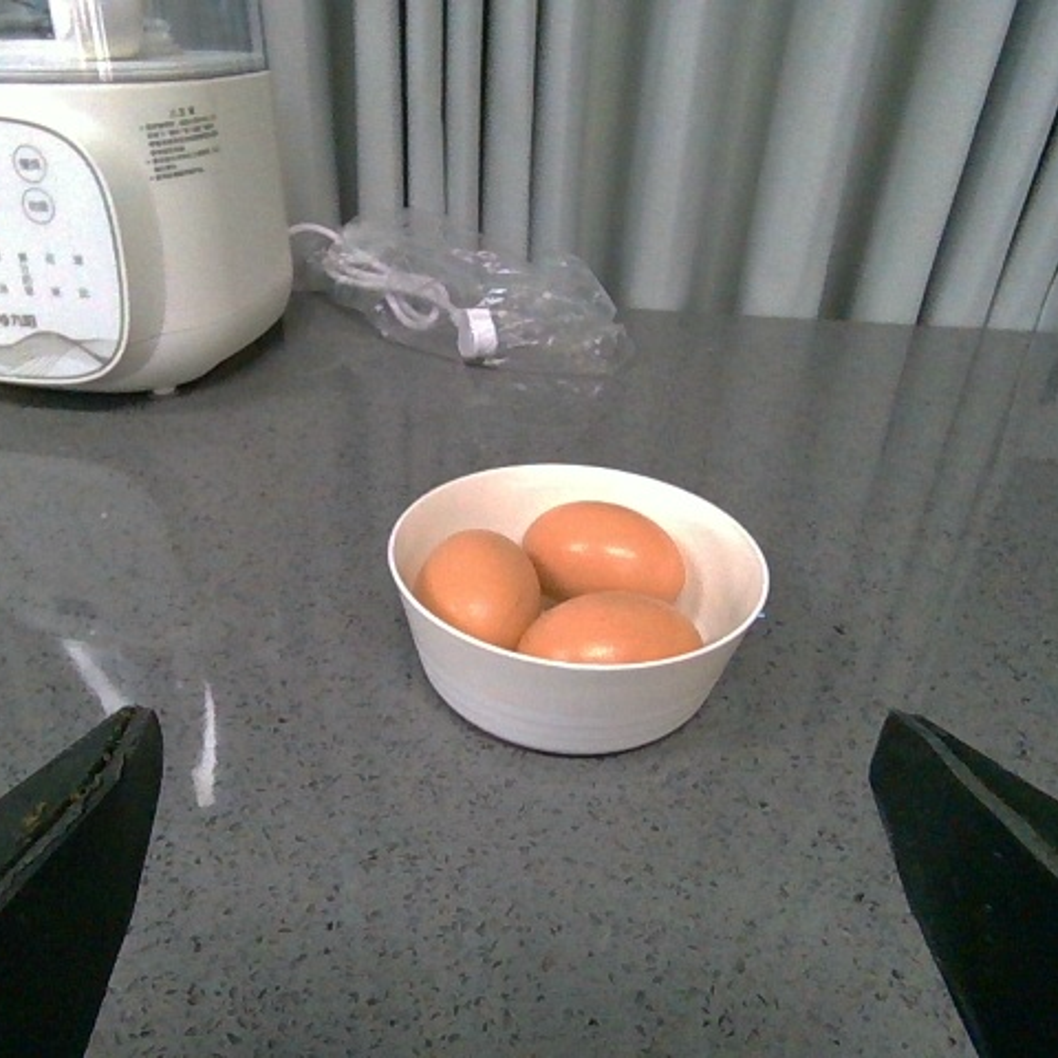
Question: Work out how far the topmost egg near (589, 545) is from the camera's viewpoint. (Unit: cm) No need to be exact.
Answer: 29 centimetres

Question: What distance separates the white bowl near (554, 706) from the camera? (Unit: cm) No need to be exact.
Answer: 24 centimetres

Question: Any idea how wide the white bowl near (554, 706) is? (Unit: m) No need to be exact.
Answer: 0.10 metres

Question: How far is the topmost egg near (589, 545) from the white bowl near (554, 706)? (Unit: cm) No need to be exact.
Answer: 7 centimetres

